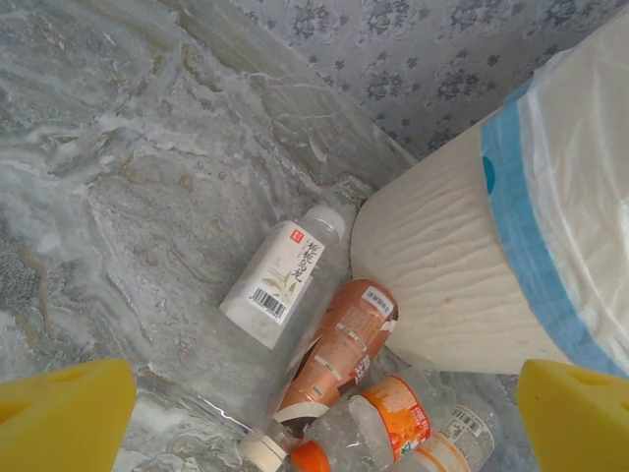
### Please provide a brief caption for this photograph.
Bottles on a marbled floor beside a lined bin

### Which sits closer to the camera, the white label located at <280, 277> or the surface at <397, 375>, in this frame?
the white label located at <280, 277>

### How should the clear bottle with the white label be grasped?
It should be gripped gently around its body, as thin clear plastic may deform under pressure.

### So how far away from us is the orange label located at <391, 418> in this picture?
~0.309 m

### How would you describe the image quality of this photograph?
The image is somewhat soft and grainy, although the main objects remain recognisable.

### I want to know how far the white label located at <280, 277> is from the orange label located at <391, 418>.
~0.146 m

